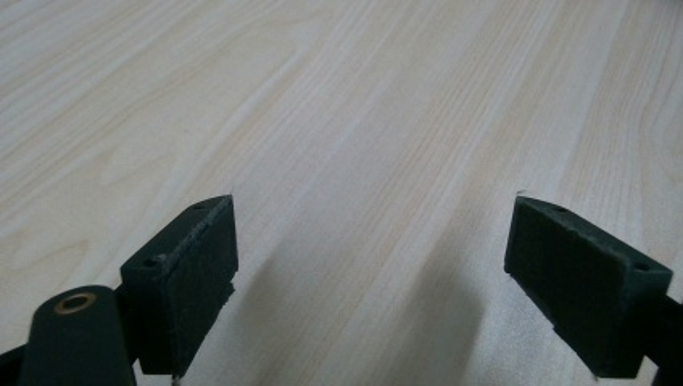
distance from point (646, 341) to point (147, 90)? [meters] Tell me briefly.
Answer:
I'd say 0.177 meters.
Which one is more distant from the lens: point (223, 135) or point (646, 341)? Tell me briefly.
Answer:
The farther one is point (223, 135).
Camera-wise, point (153, 47) or point (493, 340), which is closer? Tell me briefly.
Answer:
It's point (493, 340).
Which object, point (147, 90) or point (197, 274), has more distance to the camera? Tell me briefly.
Answer:
Point (147, 90).
Estimate the camera's range to point (342, 90). [meters] Tell me briefly.
Answer:
0.148 meters, roughly.
